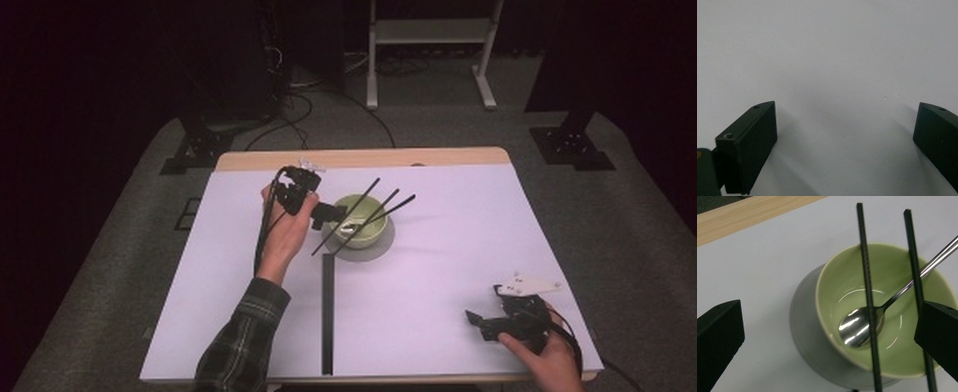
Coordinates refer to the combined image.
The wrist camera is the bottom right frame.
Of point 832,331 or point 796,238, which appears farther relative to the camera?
point 796,238

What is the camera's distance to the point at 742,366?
17.7cm

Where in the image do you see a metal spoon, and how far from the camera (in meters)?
(857,326), 0.179 meters

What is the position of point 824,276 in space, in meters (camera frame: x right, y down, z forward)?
(-0.003, -0.016, 0.162)

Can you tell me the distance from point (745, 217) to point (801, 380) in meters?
0.279

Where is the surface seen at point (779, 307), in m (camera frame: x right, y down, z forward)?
(-0.059, 0.016, 0.210)

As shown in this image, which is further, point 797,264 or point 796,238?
point 796,238

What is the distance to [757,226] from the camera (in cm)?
26.5

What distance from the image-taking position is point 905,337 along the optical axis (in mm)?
192

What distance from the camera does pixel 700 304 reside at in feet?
0.658

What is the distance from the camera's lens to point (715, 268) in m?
0.225

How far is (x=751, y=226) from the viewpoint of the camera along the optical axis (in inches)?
10.38

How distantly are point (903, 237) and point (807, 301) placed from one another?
0.616 feet

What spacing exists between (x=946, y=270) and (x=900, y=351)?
0.517 feet

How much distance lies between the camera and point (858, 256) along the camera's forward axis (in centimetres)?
18.4

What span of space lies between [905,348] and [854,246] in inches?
4.42

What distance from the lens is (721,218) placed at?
0.293m

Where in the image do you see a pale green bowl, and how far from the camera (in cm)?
[885,273], 20.3 cm

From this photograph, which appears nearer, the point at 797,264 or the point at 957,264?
the point at 797,264
